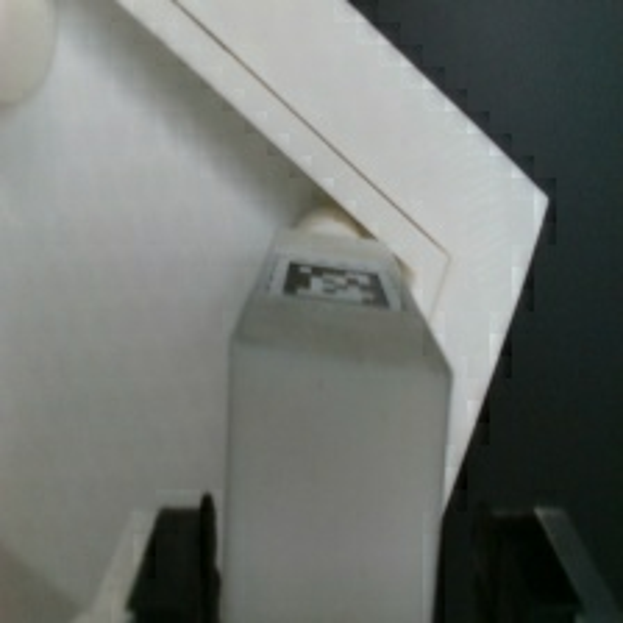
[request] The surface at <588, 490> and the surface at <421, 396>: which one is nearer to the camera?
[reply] The surface at <421, 396>.
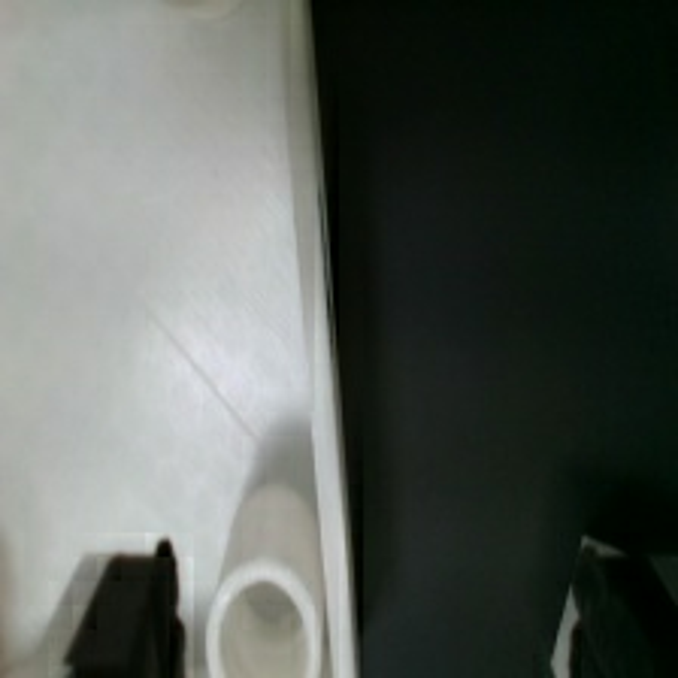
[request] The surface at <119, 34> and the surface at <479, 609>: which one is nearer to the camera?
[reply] The surface at <119, 34>.
